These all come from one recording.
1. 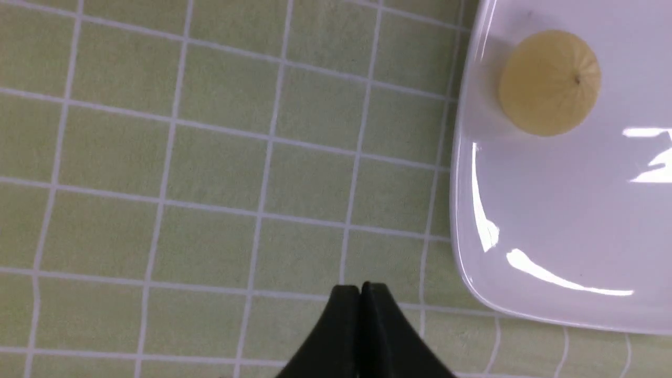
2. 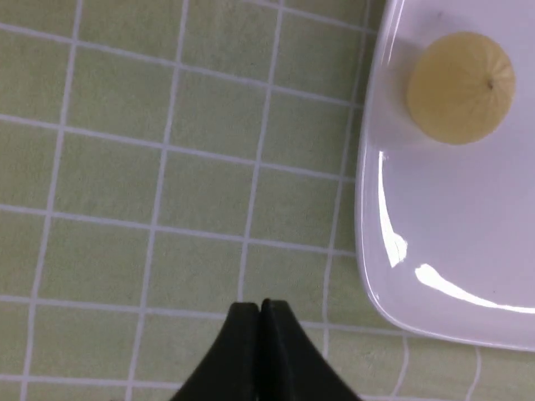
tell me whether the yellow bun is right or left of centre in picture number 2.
Right
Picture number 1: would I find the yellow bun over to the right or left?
Right
